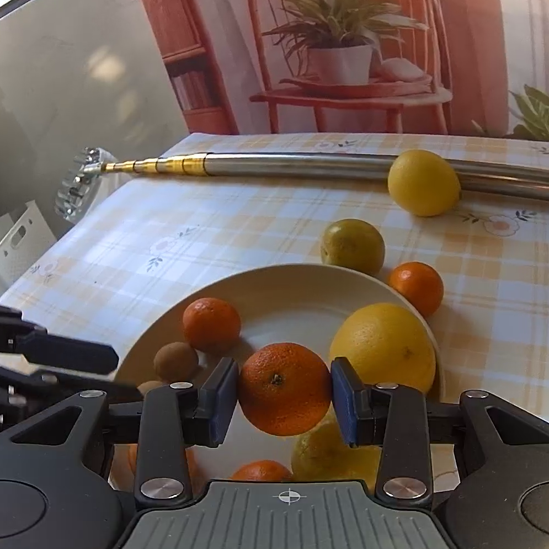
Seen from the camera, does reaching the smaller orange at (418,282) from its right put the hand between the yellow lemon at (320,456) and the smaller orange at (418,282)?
no
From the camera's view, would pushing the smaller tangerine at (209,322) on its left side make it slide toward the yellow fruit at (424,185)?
yes
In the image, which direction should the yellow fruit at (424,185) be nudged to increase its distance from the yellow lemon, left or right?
right
